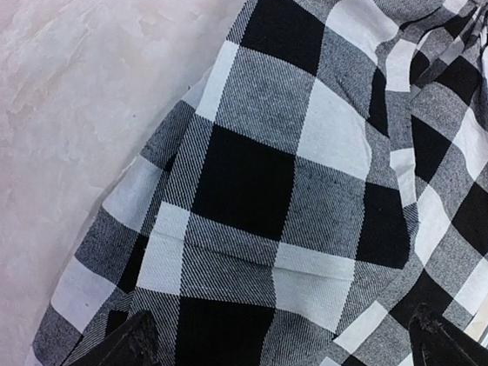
What two moves in the plane normal to the approach direction would put the TCP in line with the cloth at (331, 187) in meters?

Right: 0.023 m, up: 0.020 m

Advance the TCP 0.03 m along its approach direction: would it remain short of the cloth at (331, 187)?

Yes

